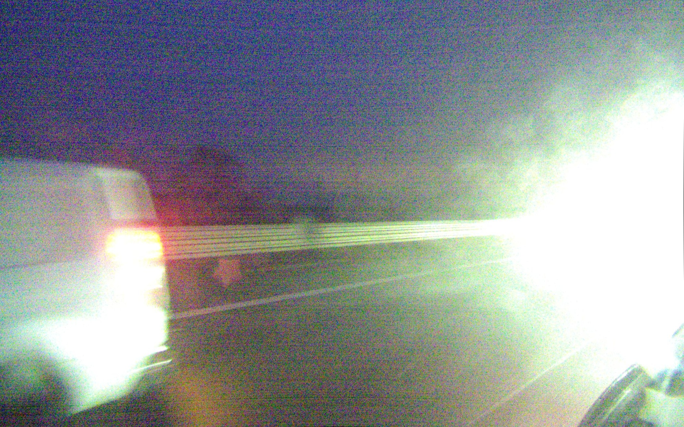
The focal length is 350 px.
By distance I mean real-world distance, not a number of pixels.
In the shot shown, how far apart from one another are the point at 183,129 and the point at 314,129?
0.98 metres

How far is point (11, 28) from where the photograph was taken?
185 centimetres

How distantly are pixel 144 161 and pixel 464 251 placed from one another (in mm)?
12300

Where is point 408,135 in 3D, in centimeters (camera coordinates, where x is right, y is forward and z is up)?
(55, 275, 56)

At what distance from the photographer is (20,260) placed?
193cm

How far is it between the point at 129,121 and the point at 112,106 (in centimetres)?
15

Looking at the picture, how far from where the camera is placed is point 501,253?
1238 cm

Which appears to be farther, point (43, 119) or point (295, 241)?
point (295, 241)

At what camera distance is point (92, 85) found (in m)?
2.15

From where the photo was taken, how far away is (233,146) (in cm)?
269

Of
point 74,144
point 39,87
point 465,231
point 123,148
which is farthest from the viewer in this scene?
point 465,231

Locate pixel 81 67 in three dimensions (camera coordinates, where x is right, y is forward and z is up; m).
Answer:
(-1.54, 2.13, 0.82)

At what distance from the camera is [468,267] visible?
9.38m

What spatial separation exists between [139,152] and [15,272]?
0.94 meters

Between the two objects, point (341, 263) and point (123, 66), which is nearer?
point (123, 66)

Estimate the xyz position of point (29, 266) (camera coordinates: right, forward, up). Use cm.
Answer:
(-169, 194, -30)

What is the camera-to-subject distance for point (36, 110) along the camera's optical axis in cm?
200

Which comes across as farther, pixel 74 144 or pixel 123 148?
pixel 123 148

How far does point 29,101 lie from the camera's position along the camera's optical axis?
78.3 inches

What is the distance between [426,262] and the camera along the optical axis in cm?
1010

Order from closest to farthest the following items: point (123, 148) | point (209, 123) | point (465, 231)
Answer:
1. point (123, 148)
2. point (209, 123)
3. point (465, 231)

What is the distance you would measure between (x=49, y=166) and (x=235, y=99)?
3.89 ft

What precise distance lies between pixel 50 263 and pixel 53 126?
785 mm
